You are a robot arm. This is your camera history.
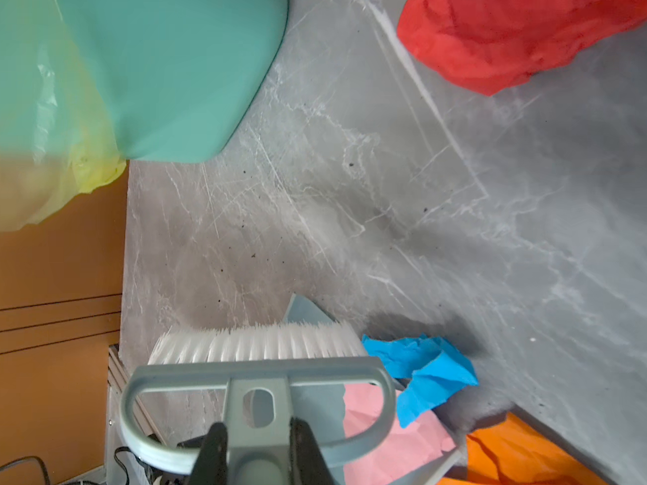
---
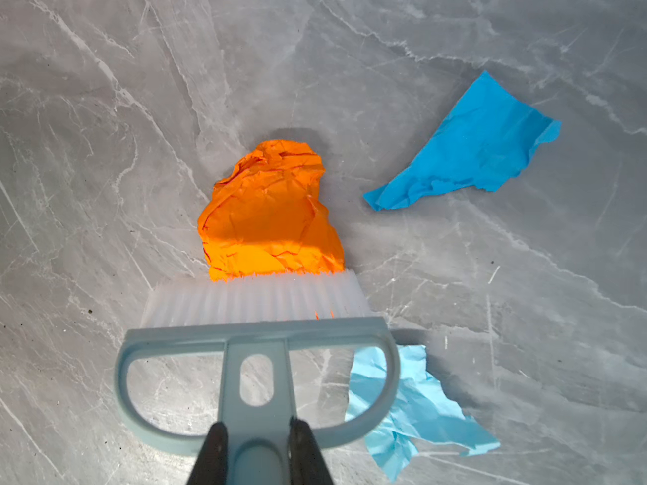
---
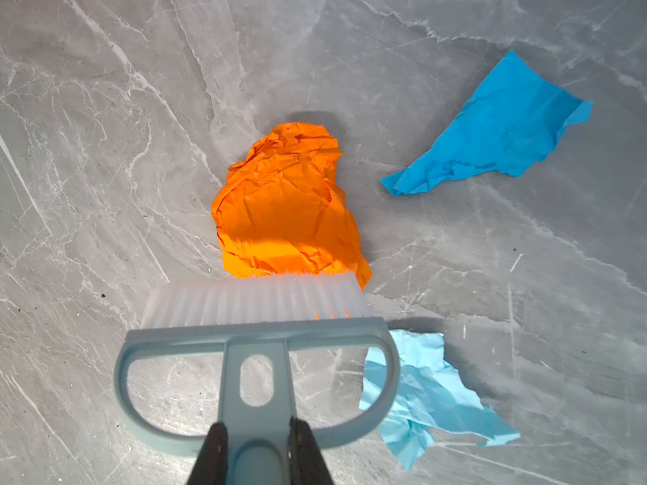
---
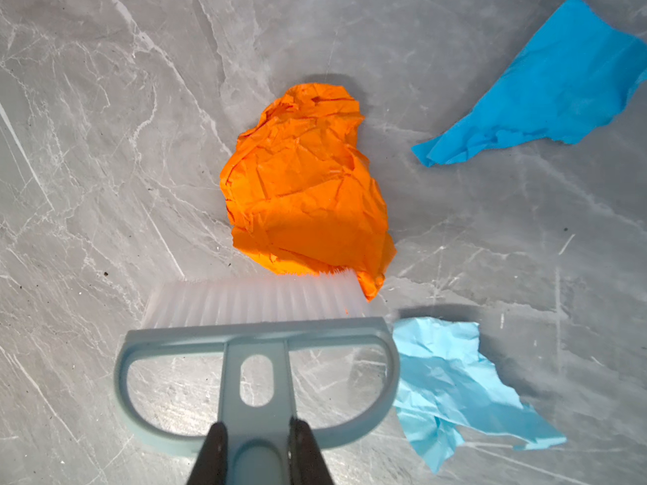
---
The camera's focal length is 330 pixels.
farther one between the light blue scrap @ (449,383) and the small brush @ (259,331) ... light blue scrap
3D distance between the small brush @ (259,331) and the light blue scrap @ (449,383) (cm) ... 12
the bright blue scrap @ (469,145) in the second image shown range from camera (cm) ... 22
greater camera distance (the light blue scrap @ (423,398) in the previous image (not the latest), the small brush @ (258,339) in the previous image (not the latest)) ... light blue scrap
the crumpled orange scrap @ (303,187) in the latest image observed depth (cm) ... 18
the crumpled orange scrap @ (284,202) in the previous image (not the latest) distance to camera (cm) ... 20
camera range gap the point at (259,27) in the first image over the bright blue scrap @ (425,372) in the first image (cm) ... 7
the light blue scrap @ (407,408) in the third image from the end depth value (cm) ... 20
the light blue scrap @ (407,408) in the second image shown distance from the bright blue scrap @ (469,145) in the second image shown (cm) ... 15
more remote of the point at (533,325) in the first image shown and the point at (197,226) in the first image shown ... point at (197,226) in the first image shown
